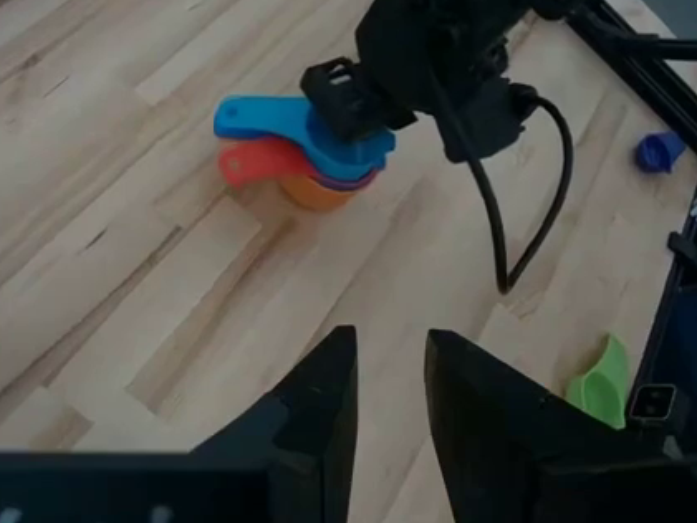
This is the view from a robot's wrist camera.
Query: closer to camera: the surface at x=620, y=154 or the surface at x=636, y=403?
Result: Should be the surface at x=636, y=403.
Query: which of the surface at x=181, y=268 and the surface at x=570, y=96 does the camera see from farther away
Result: The surface at x=570, y=96 is more distant.
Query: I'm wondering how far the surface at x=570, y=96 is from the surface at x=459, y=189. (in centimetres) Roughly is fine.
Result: ~25 cm
